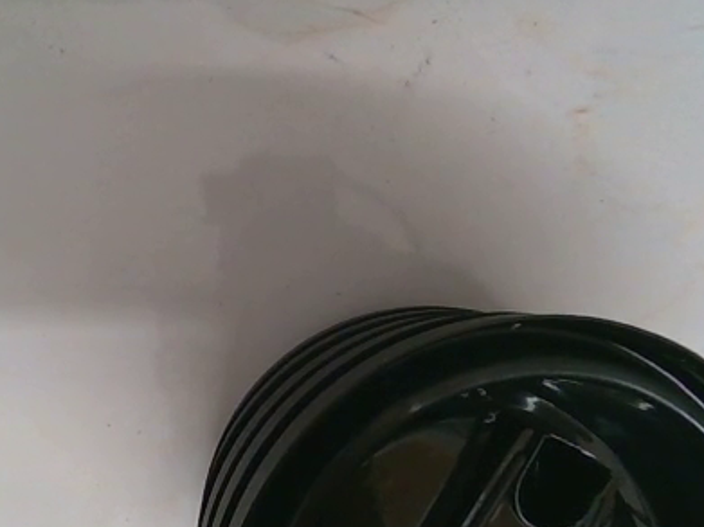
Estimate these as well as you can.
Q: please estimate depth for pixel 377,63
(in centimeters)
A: 15.1 cm.
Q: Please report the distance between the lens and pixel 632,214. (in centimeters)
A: 16.1 cm.
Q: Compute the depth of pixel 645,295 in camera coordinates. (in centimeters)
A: 16.3 cm.
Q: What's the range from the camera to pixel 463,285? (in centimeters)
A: 15.8 cm.
